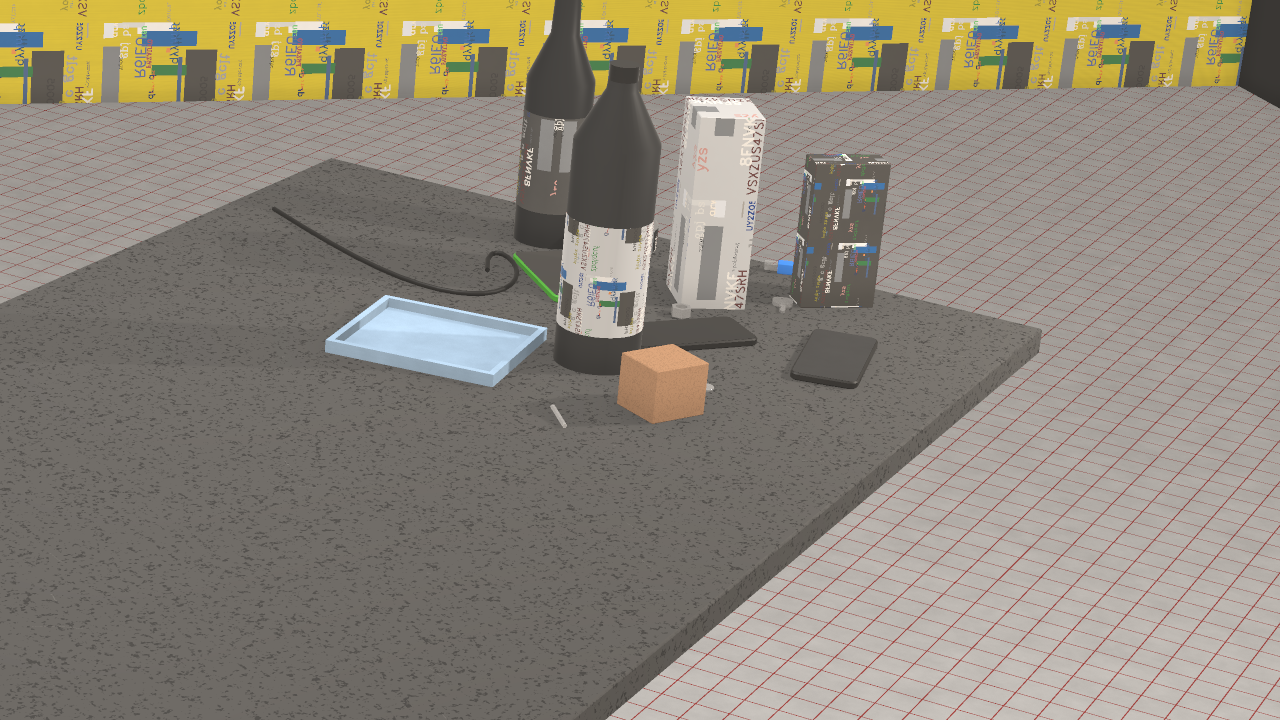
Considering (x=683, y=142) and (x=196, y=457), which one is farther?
(x=683, y=142)

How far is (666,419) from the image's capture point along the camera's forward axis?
126.21 inches

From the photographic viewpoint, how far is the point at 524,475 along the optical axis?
3045mm

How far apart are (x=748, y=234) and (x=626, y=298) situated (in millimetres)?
262

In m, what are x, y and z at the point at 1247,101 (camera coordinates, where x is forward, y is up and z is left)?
(7.642, 0.598, -1.404)

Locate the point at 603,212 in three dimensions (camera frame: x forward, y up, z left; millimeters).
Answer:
(3249, 145, 36)

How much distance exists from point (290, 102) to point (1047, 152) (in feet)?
5.30

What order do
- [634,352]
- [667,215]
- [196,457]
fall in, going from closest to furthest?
1. [196,457]
2. [634,352]
3. [667,215]

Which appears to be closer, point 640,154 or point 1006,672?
point 640,154

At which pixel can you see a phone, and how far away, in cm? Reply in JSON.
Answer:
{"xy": [697, 334], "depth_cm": 342.5}

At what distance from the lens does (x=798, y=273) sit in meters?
3.56

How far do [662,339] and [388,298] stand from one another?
0.29 metres

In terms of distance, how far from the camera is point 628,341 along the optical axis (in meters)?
3.31

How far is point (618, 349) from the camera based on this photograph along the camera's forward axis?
130.08 inches

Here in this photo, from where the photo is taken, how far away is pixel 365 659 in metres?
2.65

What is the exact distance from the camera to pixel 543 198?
3.65m

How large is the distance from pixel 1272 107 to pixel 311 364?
4.74m

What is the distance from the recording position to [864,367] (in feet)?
11.10
